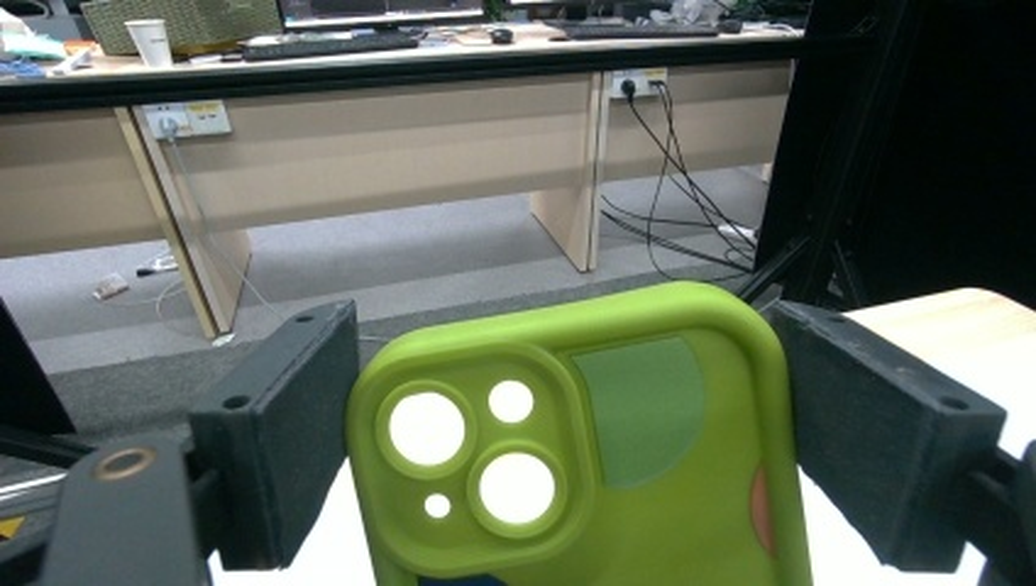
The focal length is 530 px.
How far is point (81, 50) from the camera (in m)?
1.45
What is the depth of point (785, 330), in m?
0.09
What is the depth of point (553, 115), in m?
1.57
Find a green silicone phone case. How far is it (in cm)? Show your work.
Location: (646, 367)
Edges: (348, 434), (792, 434)
Apparent size = 792 - 348 = 444 px
Actual size ≈ 7.4 cm
Depth = focal length · actual size / apparent size = 530 · 7.4 / 444 = 8.8 cm
